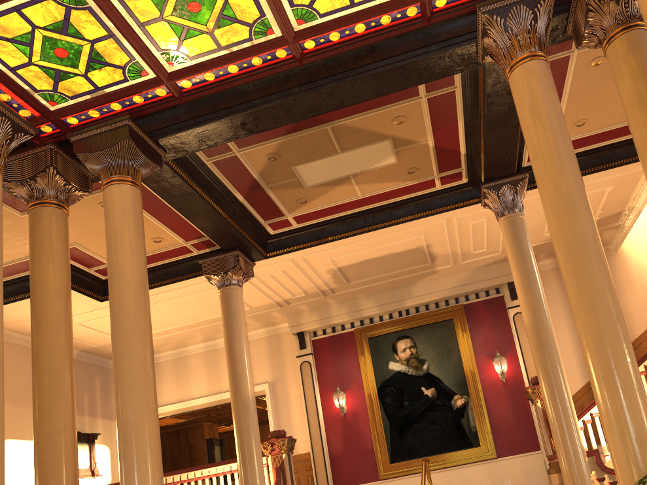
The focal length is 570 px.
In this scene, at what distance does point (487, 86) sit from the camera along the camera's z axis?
6187 mm

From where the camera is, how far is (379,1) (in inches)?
213

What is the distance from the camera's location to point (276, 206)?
841cm

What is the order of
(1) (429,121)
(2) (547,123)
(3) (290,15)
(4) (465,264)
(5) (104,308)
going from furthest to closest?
(4) (465,264)
(5) (104,308)
(1) (429,121)
(3) (290,15)
(2) (547,123)

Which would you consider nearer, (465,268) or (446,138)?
(446,138)

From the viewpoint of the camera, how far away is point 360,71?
5792mm

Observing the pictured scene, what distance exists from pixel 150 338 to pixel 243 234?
3344 mm

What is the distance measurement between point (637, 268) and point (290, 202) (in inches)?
324

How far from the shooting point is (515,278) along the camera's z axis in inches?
300

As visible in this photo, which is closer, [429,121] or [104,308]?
[429,121]

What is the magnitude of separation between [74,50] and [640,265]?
1138 cm

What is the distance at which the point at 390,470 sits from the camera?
11.5 metres

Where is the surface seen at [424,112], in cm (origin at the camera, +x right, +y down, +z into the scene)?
(117, -149, 690)

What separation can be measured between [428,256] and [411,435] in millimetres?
3904

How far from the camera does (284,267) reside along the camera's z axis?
10715 millimetres

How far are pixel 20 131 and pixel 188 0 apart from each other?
196 centimetres

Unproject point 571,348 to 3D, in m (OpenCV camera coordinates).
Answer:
(5.38, 2.25, 11.74)

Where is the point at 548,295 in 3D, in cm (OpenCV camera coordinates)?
(501, 115, 1231)

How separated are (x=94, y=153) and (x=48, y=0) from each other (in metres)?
1.33

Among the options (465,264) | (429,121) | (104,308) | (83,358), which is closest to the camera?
(429,121)

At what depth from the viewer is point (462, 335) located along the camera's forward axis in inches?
480

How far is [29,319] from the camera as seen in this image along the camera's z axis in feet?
36.3

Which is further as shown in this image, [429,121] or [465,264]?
[465,264]
